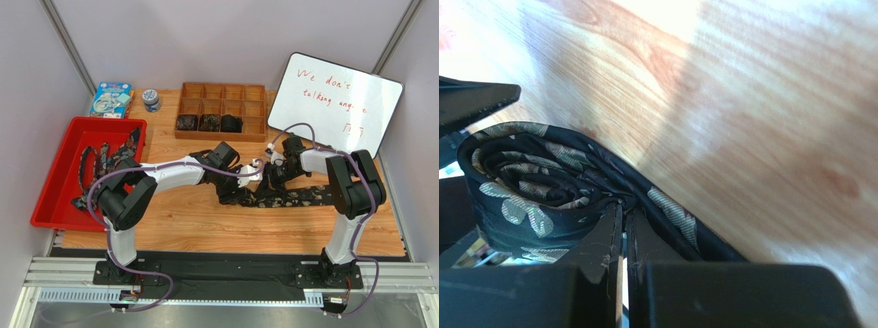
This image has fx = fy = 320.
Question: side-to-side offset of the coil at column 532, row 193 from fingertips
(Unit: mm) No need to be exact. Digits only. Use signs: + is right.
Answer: -43

